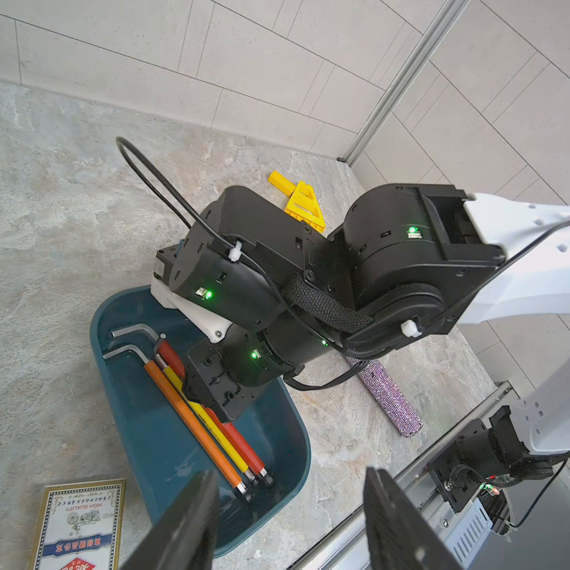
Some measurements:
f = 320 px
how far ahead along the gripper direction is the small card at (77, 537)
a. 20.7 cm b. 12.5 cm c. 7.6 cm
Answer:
c. 7.6 cm
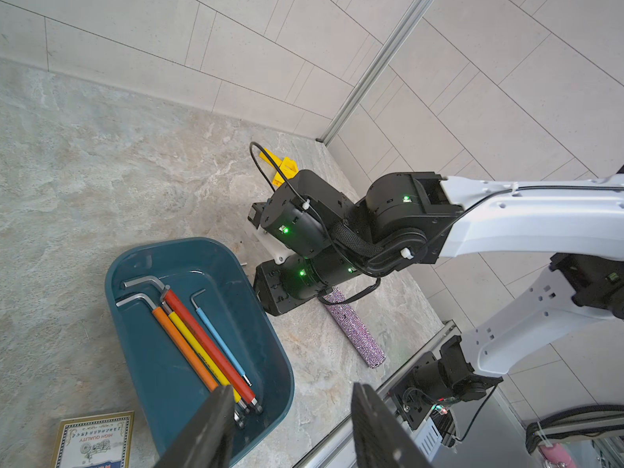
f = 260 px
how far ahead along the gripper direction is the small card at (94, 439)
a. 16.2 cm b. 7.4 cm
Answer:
b. 7.4 cm
